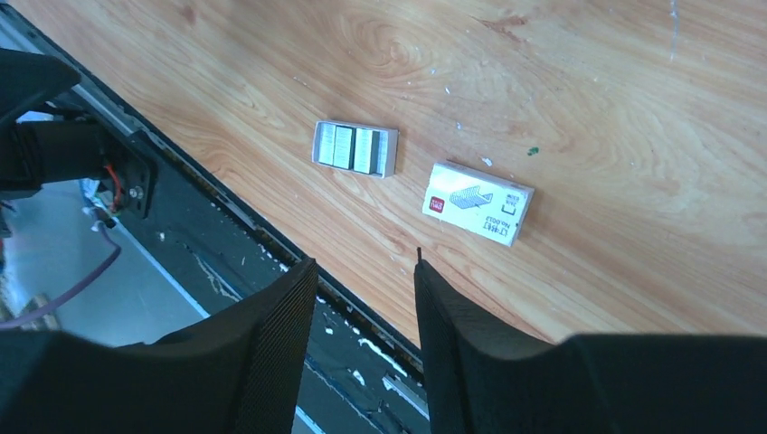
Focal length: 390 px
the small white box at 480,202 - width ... 3.2 centimeters
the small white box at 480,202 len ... 5.4 centimeters
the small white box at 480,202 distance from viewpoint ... 20.9 centimeters
